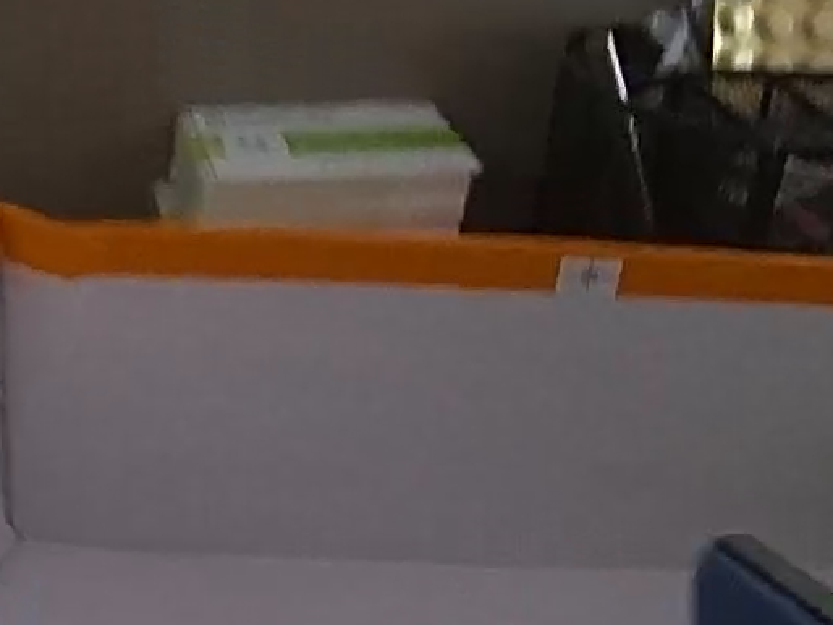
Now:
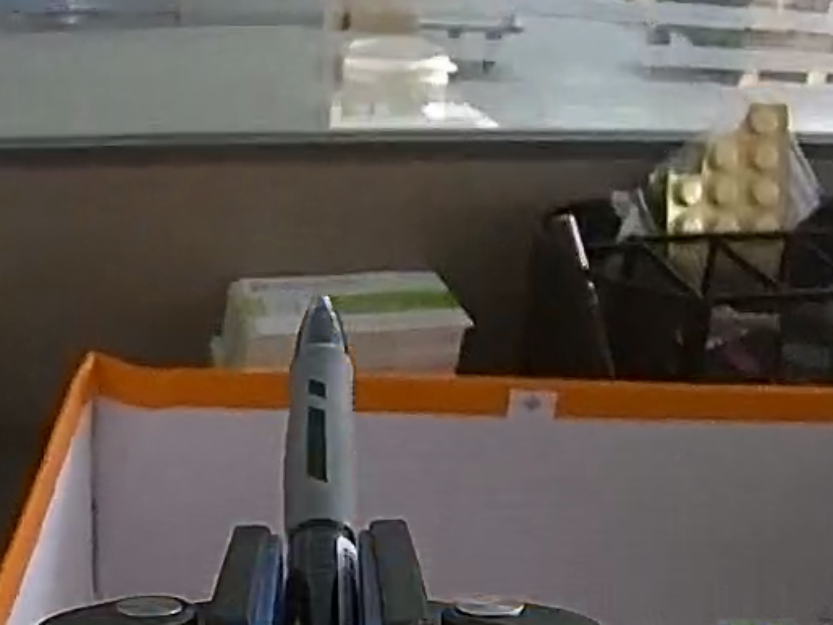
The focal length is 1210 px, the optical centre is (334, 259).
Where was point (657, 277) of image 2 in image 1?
[710, 116]
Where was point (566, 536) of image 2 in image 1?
[618, 446]
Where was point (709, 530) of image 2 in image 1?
[795, 439]
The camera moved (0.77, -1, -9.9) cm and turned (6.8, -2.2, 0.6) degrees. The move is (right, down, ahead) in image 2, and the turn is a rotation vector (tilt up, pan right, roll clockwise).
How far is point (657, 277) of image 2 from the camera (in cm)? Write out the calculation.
Same point in image 1: (710, 116)
Lens distortion: too large to triangulate
Depth by eye ≈ 48.0 cm
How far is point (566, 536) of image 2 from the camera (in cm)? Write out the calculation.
Same point in image 1: (618, 446)
Lens distortion: too large to triangulate
Depth by eye ≈ 39.2 cm
